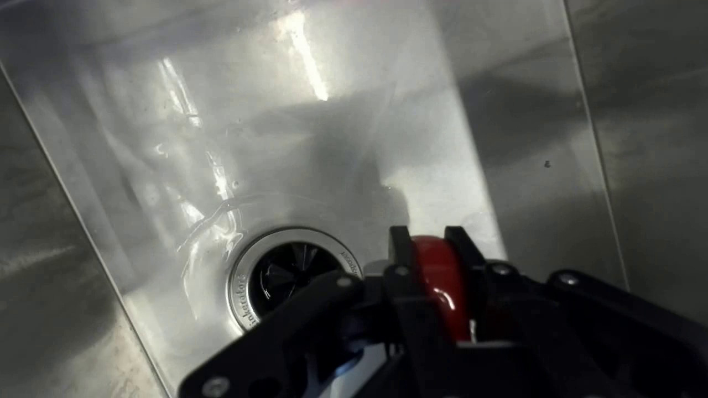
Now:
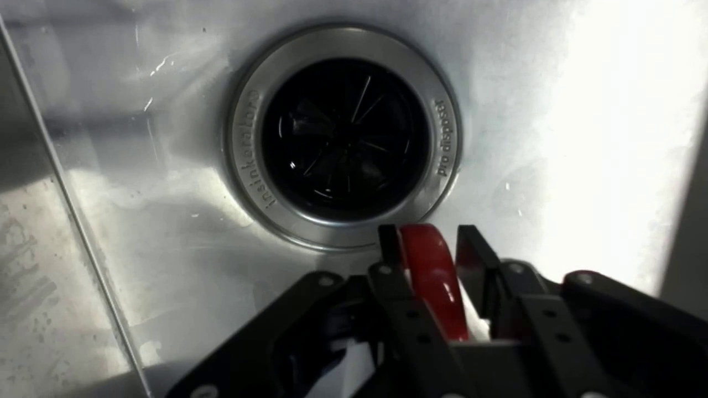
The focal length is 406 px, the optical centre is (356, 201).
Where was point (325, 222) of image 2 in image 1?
hidden
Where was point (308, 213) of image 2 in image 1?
hidden
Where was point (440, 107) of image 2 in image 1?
[347, 252]
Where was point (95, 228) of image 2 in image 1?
[168, 369]
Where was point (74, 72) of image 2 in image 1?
[148, 286]
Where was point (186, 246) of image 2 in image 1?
hidden
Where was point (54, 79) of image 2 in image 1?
[138, 292]
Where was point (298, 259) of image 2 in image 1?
hidden
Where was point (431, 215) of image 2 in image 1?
hidden
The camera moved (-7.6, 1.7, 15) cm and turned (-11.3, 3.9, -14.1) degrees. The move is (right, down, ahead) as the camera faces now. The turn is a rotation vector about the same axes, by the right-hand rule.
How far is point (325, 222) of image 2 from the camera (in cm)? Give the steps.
Match in image 1: hidden, so can't triangulate
Estimated depth ≈ 22.2 cm
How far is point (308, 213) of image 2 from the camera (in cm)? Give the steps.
Match in image 1: hidden, so can't triangulate
Estimated depth ≈ 22.2 cm
